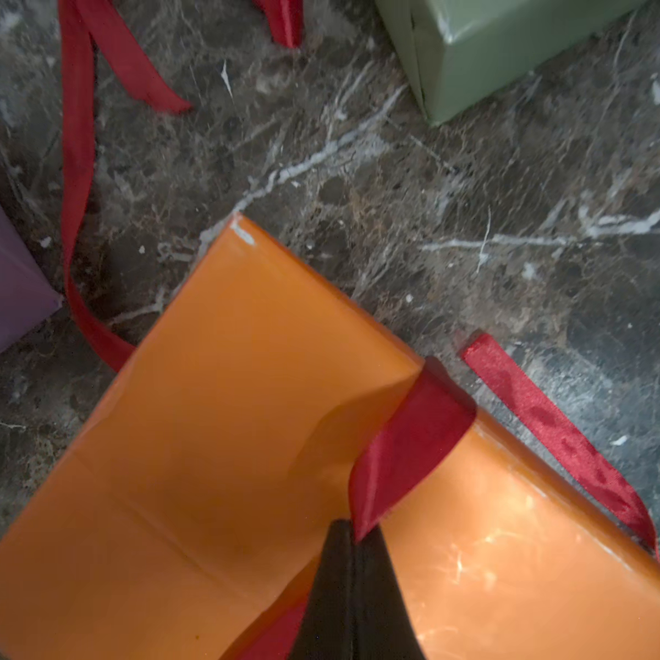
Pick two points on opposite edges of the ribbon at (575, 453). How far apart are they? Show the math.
Actual span ≈ 15.1 cm
Edges: (471, 342), (657, 540)
Apparent span = sqrt((657 - 471)^2 + (540 - 342)^2) = 272 px
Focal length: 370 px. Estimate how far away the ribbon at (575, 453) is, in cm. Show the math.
Distance from the camera = focal length * actual span / apparent span = 370 * 15.1 / 272 = 20.5 cm
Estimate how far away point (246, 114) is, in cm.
20.7
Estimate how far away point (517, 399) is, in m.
0.21
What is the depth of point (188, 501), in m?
0.10
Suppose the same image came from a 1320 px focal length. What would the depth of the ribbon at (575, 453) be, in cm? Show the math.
Distance from the camera = focal length * actual span / apparent span = 1320 * 15.1 / 272 = 73.3 cm
